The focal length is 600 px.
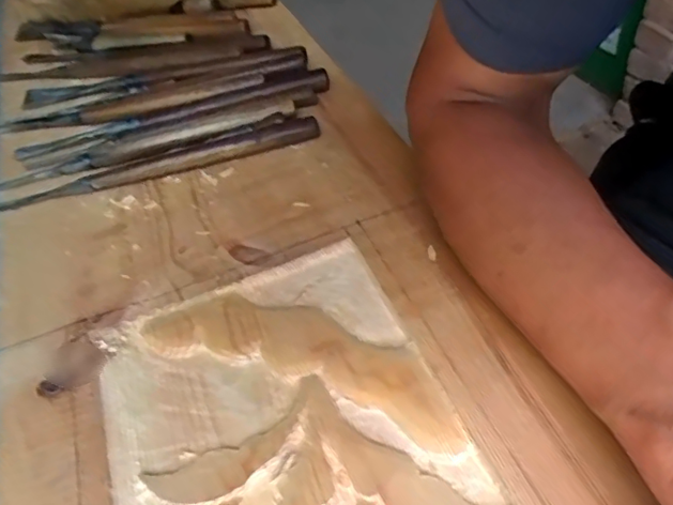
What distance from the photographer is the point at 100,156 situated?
0.476m

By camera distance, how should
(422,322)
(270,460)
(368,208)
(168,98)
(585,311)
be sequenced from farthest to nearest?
(168,98)
(368,208)
(422,322)
(270,460)
(585,311)

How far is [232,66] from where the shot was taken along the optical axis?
1.778ft

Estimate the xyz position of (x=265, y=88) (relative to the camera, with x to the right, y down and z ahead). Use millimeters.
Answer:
(-59, -138, 507)

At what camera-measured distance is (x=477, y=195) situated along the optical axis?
0.294 m

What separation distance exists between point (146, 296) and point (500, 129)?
230 millimetres

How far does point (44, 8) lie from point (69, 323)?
1.568 feet

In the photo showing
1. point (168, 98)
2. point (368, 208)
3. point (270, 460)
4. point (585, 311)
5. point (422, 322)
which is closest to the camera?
point (585, 311)

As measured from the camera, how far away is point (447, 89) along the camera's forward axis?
0.327m

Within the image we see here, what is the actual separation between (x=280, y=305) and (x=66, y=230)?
0.577 ft

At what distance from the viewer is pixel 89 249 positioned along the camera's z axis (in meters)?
0.407

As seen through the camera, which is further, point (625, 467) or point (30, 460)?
point (30, 460)

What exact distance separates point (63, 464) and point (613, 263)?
0.273 meters

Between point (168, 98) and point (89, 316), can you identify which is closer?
point (89, 316)

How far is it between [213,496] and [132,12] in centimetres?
56.5

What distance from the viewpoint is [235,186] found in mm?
440

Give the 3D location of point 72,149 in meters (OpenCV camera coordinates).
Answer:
(-0.214, -0.084, 0.489)

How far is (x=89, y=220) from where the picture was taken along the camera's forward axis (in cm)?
43.1

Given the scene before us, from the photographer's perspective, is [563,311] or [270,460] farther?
[270,460]

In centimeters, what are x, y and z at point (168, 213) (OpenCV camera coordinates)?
(-11.8, -2.8, 42.5)

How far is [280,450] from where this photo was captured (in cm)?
29.2

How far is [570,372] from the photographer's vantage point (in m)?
0.251

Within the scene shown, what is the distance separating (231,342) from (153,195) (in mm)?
161
